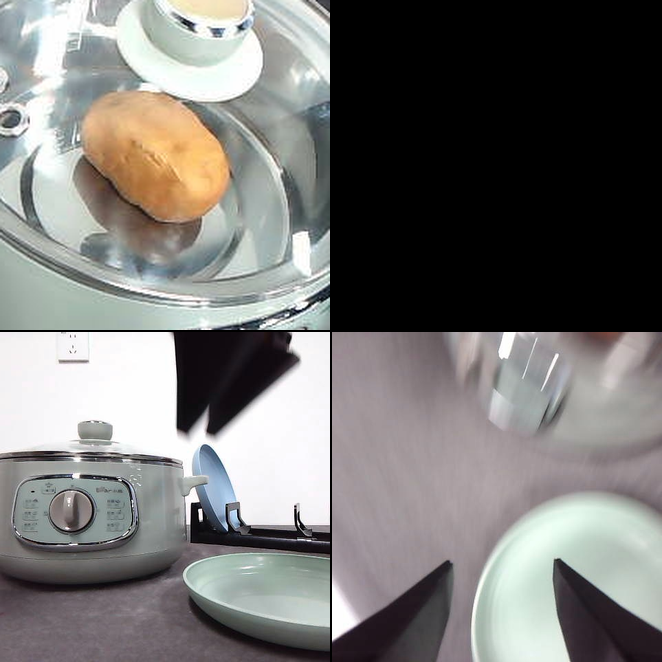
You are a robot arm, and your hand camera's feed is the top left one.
**what's the real distance pixel x=178, y=110 to the steamer at x=116, y=294**
Best guess: 15.0 cm.

**Distance of the steamer at x=116, y=294 from the lens?**
I'd estimate 28.0 cm.

**what is distance of pixel x=180, y=20 to the camera**
Pixel x=180, y=20 sits about 30.7 cm away.

**Pixel x=271, y=4 — depth?**
42.8 cm, roughly.

**From the viewpoint of this shot, is pixel x=58, y=2 under 71 cm away? Return a boolean.**
true

**Camera distance of pixel x=86, y=307?**
The depth is 29.2 cm.

**Range to pixel x=188, y=230?**
Roughly 43.2 cm from the viewpoint.

